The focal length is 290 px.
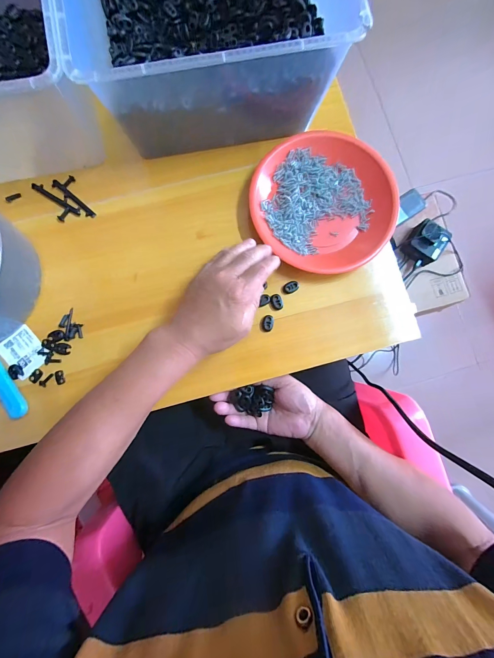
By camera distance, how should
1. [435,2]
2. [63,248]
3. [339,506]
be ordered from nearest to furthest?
[339,506] < [63,248] < [435,2]

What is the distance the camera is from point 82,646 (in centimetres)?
19.7

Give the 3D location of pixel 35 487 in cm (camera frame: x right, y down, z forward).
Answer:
(-18.7, 14.0, 25.4)

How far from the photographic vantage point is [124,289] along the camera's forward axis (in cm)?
38.9

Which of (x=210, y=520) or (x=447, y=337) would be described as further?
(x=447, y=337)

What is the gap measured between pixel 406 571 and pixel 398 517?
0.130 meters

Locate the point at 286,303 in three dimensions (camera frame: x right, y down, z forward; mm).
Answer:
(54, -34, 389)

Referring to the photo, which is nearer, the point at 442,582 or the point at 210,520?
the point at 442,582

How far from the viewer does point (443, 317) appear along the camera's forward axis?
0.876 meters

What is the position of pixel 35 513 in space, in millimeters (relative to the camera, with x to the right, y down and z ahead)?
(-181, 158, 246)

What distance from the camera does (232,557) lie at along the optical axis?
0.254 m

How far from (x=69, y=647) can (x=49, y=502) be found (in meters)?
0.101

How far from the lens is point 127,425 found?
292 mm

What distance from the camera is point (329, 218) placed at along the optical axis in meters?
0.400

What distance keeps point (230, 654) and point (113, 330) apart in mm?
332

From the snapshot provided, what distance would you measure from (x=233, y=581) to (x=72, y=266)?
0.399 meters

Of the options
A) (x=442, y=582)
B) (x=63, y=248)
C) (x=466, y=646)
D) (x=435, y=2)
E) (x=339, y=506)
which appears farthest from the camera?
(x=435, y=2)

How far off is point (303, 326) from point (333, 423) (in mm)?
138

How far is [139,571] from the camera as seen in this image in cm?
27.3

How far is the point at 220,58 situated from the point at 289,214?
0.177m

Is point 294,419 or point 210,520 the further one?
point 294,419

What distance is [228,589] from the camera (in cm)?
22.7

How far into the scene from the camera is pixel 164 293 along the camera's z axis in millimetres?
388
